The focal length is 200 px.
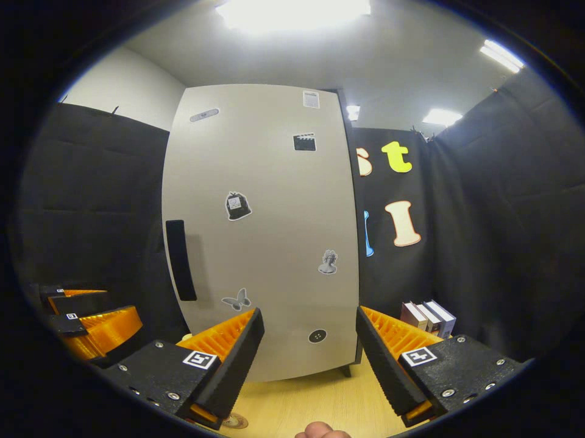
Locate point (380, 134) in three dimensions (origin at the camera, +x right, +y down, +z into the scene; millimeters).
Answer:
(635, -715, 1212)

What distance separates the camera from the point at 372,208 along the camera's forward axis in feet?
3.434

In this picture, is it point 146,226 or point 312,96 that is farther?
point 146,226

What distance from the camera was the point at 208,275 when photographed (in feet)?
0.931

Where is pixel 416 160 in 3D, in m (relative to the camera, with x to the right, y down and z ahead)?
(0.846, -0.472, 1.097)

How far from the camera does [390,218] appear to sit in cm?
101.1

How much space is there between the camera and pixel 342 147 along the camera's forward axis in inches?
14.67

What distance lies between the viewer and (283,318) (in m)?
0.323

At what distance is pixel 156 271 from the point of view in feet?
2.779

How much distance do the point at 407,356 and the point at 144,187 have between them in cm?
121.4

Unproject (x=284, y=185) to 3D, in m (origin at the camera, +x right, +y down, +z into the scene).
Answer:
(-0.015, -0.065, 0.333)

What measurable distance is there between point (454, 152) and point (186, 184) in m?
1.281

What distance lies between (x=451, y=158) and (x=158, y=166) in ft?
5.794

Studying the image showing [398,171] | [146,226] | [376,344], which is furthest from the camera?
[398,171]

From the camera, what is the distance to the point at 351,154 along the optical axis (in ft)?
1.232

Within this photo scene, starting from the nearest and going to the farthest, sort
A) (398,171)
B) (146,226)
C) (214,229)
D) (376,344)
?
(376,344)
(214,229)
(146,226)
(398,171)

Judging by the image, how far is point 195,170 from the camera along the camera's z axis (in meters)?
0.284

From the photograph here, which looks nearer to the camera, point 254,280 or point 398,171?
point 254,280

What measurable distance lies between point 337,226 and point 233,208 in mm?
191

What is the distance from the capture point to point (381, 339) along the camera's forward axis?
8.4 centimetres

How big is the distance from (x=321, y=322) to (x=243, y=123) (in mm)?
465

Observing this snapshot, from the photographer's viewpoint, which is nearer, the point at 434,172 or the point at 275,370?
the point at 275,370

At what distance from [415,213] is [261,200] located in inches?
40.47
